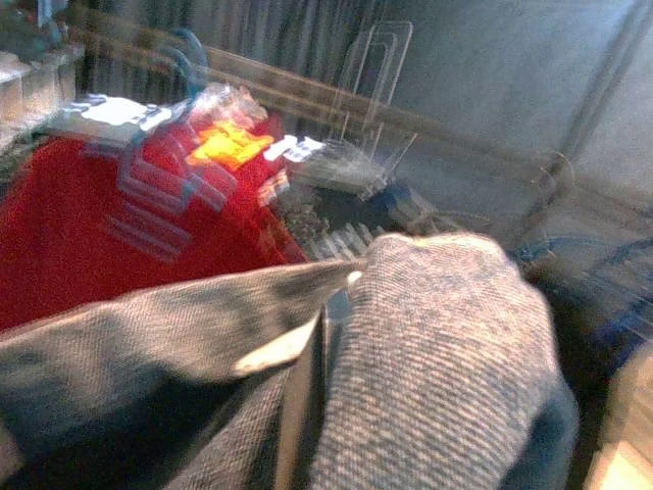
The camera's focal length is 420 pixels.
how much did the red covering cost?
there's no way to tell its price from this photo.
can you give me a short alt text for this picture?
a blurry, tilted close-up of grey woven fabric, with a red-covered surface and assorted items behind it.
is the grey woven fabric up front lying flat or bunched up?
it's bunched up and draped in folds.
What's the depth to the cloth at (439, 357)? No need to be exact.
The cloth at (439, 357) sits about 60 mm away.
